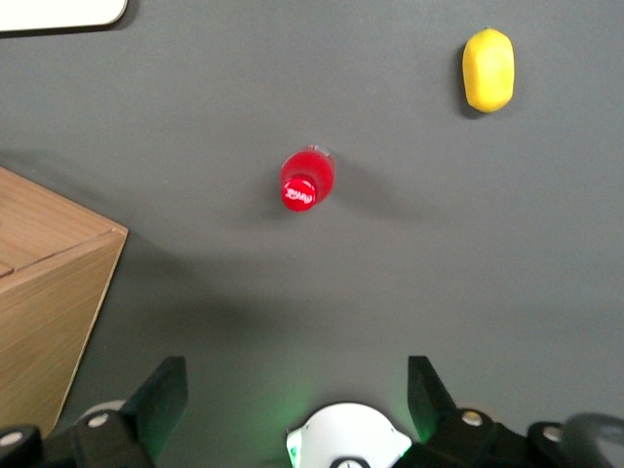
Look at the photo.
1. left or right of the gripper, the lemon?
right
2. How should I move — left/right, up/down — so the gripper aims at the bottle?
right by 1 mm, up by 80 mm
